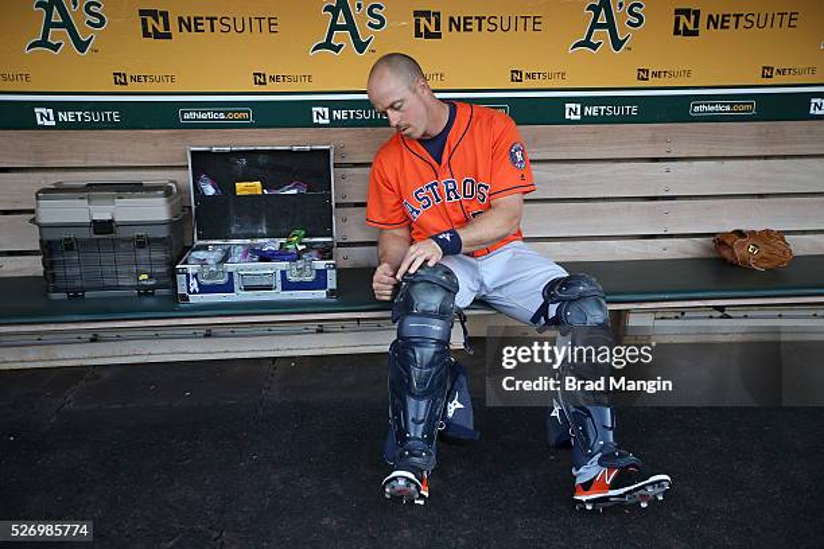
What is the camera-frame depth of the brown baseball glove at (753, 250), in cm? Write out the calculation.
Opposite edges: (715, 251), (792, 249)
True size parallel to the image plane ~ 34.4 cm
Size in pixels = sqrt((792 - 715)**2 + (251 - 249)**2) = 77 px
Focal length ~ 710 px
Distance = focal length * true size / size in pixels = 710 * 34.4 / 77 = 317.2 cm
